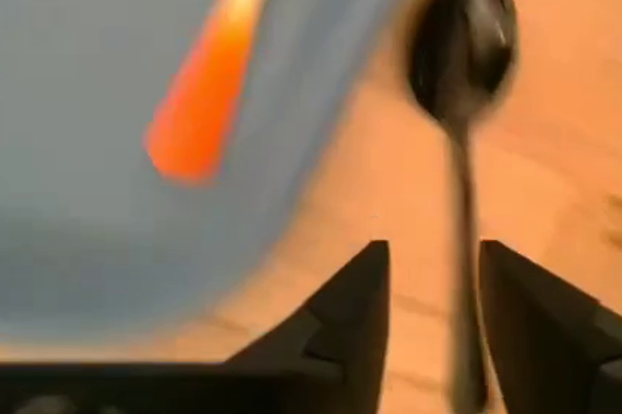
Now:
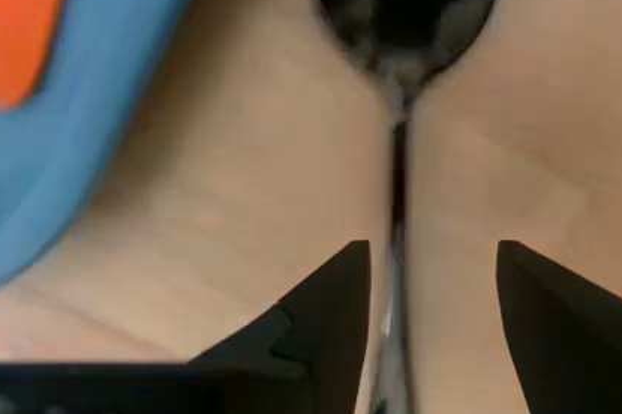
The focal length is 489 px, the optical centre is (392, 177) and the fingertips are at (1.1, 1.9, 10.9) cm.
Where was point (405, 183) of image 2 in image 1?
[470, 191]
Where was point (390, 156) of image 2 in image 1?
[456, 173]
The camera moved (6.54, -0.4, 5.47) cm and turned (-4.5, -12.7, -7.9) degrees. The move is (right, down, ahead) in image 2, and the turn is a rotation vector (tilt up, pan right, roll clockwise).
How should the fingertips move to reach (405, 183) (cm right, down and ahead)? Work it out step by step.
Match in image 1: (470, 191)
Lens distortion: small
Corrected for the turn = (470, 191) rotated by (4.5, 12.7, 7.9) degrees = (587, 171)
Disparity in x = 587 - 405 = 182 px
Pixels from centre = 587 - 392 = 195 px
Depth = (focal length · move right - pixels from centre · move ahead) / disparity = (489 · 6.54 - 195 · 5.47) / 182 = (3198.06 - 1066.65) / 182 = 2131.41 / 182 = 11.7 cm
Right of the camera = (x - centre x) · depth / focal length = (405 - 392) · 11.7 / 489 = 0.3 cm
Down from the camera = (y - centre y) · depth / focal length = (183 - 177) · 11.7 / 489 = 0.1 cm
From the fingertips = (right, down, depth) - fingertips = (0.3, 0.1, 11.7) - (1.1, 1.9, 10.9) = (-0.8, -1.8, 0.8) cm
Would the fingertips close on that exact spot? maybe
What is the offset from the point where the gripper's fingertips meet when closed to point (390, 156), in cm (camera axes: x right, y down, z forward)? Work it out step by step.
Match in image 1: (456, 173)
Lens distortion: small
Corrected for the turn = (456, 173) rotated by (4.5, 12.7, 7.9) degrees = (574, 150)
Disparity in x = 574 - 390 = 184 px
Pixels from centre = 574 - 392 = 182 px
Depth = (focal length · move right - pixels from centre · move ahead) / disparity = (489 · 6.54 - 182 · 5.47) / 184 = (3198.06 - 995.54) / 184 = 2202.52 / 184 = 12.0 cm
Right of the camera = (x - centre x) · depth / focal length = (390 - 392) · 12.0 / 489 = 0.0 cm
Down from the camera = (y - centre y) · depth / focal length = (156 - 177) · 12.0 / 489 = -0.5 cm
From the fingertips = (right, down, depth) - fingertips = (0.0, -0.5, 12.0) - (1.1, 1.9, 10.9) = (-1.1, -2.4, 1.1) cm
Would the fingertips close on that exact spot? no
